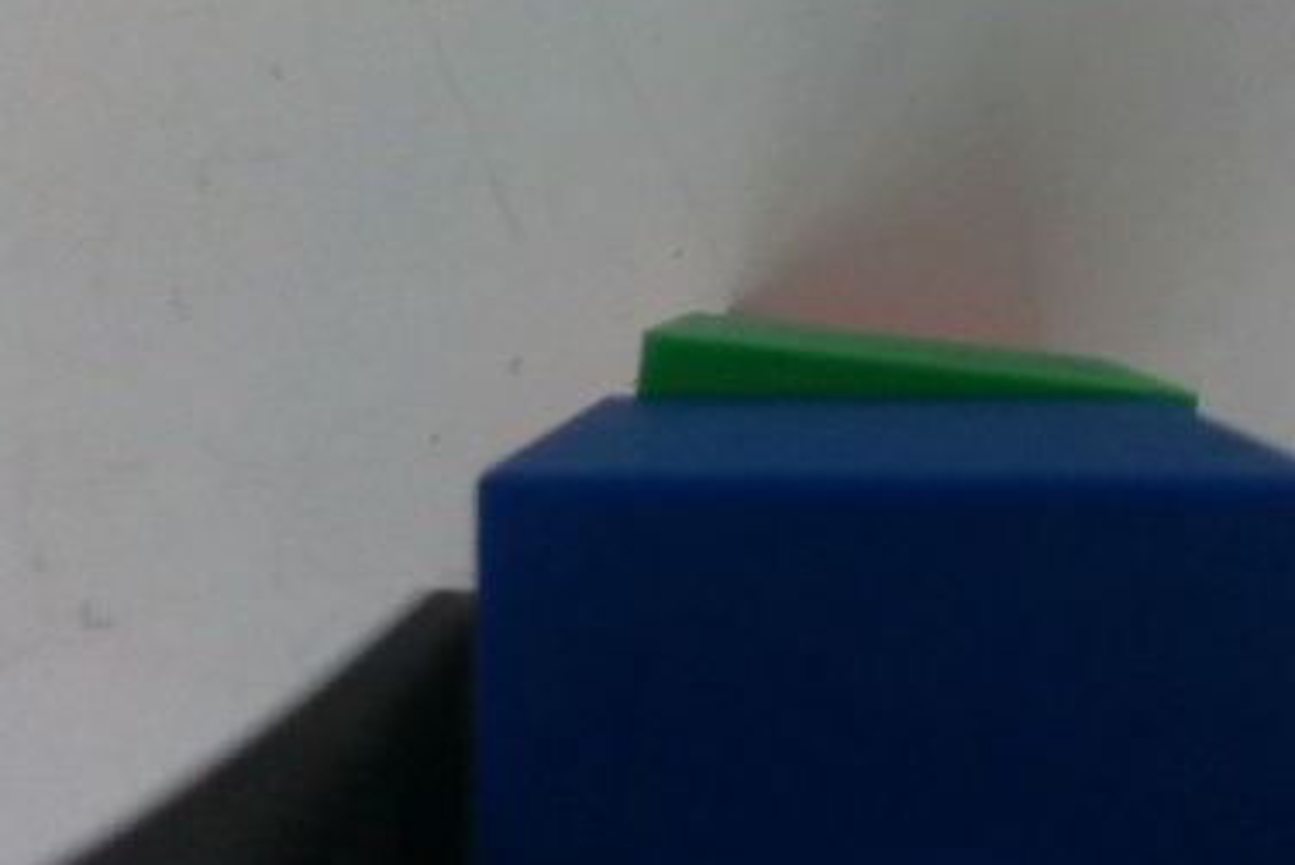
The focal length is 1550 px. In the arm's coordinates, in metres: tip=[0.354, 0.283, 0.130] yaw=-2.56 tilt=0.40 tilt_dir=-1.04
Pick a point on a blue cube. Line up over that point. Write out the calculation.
Blue cube: at (910, 694)
Going straight down, the gripper lands at: (872, 738)
Gap right in the image ≈ 0.002 m
Gap up in the image ≈ 0.006 m
Image right, in the arm's axes = (cos(yaw), sin(yaw)) = (cos(-2.56), sin(-2.56)) = (-0.836, -0.549)
Image up, in the arm's axes = (-sin(yaw), cos(yaw)) = (0.549, -0.836)
Move = gap right × image right + gap up × image up = 0.002 × (-0.836, -0.549) + 0.006 × (0.549, -0.836) = (0.002, -0.006) m
Target = tip + move = (0.354, 0.283) + (0.002, -0.006) = (0.356, 0.277) m
Distance to move = √(0.002² + (-0.006)²) = 0.006 m
Lined up before moving (within 0.02 m)? 0.006 < 0.02, so yes
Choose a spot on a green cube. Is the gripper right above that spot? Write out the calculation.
Green cube: at (904, 363)
Going straight down, the gripper lands at: (872, 738)
Gap right in the image ≈ 0.010 m
Gap up in the image ≈ 0.030 m
Image right, in the arm's axes = (cos(yaw), sin(yaw)) = (cos(-2.56), sin(-2.56)) = (-0.836, -0.549)
Image up, in the arm's axes = (-sin(yaw), cos(yaw)) = (0.549, -0.836)
Move = gap right × image right + gap up × image up = 0.010 × (-0.836, -0.549) + 0.030 × (0.549, -0.836) = (0.008, -0.031) m
Target = tip + move = (0.354, 0.283) + (0.008, -0.031) = (0.362, 0.252) m
Distance to move = √(0.008² + (-0.031)²) = 0.032 m
Lined up (within 0.02 m)? 0.032 ≥ 0.02, so no
